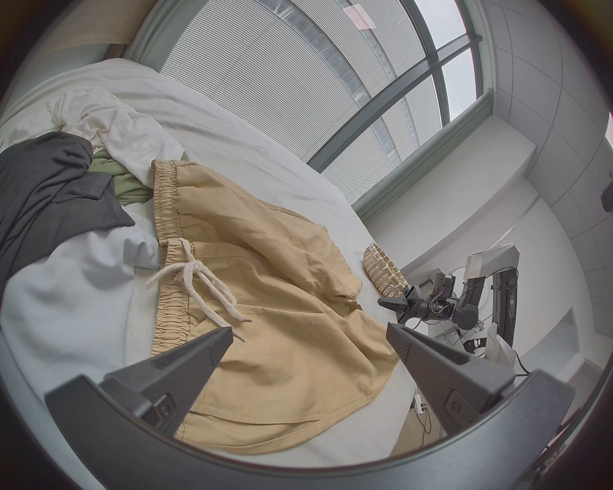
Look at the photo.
Please tell me the depth of point (305, 173) as seen from the camera. (in cm) Leave out the unit.
89.9
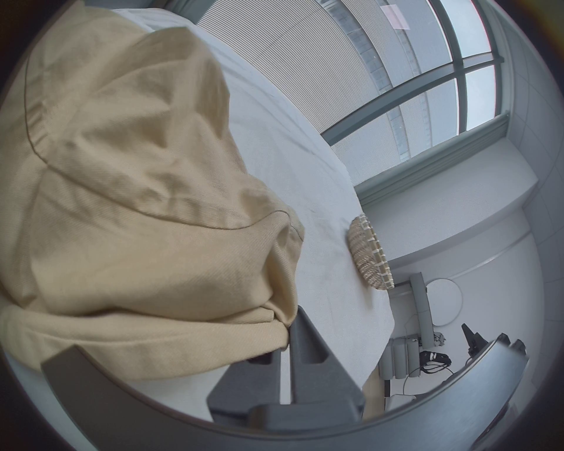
Please tell me the depth of point (318, 109) as seen from the camera. (in cm) Leave out the unit.
103.6
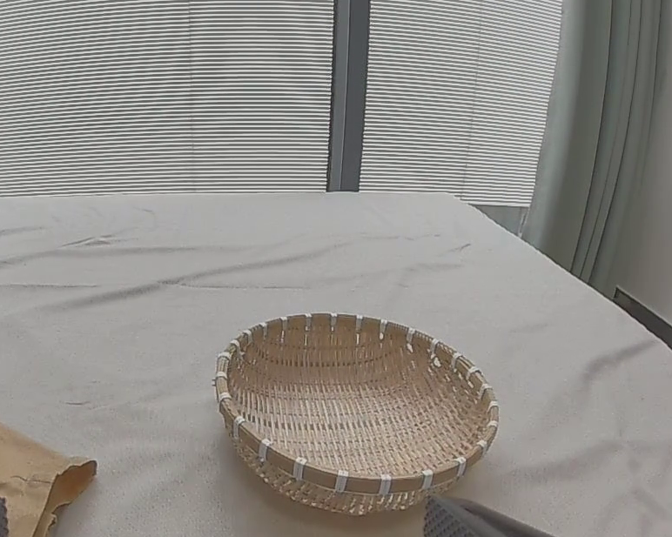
Please tell me the depth of point (437, 370) as seen from the camera. (in cm) Leave out the unit.
51.7
